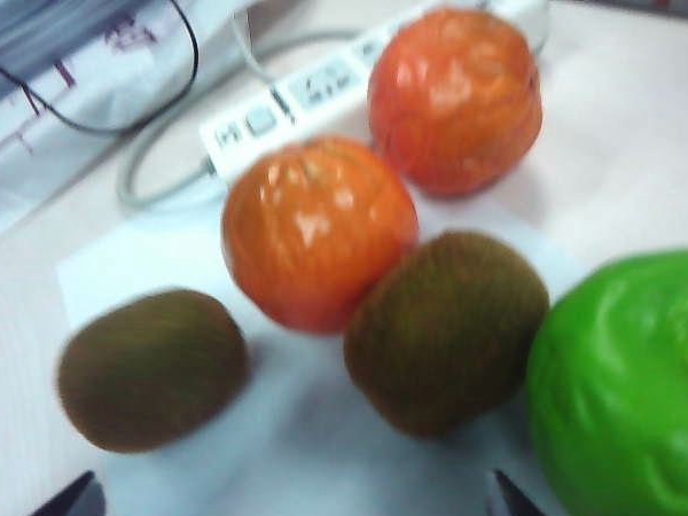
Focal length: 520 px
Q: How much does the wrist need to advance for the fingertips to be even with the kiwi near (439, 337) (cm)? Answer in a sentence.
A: Counting only the direction the gripper points, the kiwi near (439, 337) is ahead of the jaw tips by 6.0 centimetres.
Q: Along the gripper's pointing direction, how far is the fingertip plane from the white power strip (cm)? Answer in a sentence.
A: In the gripper's forward direction, the gap from the tips to the white power strip measures 22.1 centimetres.
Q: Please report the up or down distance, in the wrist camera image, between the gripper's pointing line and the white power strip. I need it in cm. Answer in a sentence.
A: The TCP, moving up or down in the tool frame to center on the white power strip, needs to go 1.7 centimetres up.
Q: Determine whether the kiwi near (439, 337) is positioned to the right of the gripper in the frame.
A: Yes.
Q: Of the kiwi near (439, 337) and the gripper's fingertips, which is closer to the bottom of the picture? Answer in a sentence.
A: The gripper's fingertips are nearer the bottom of the picture than the kiwi near (439, 337).
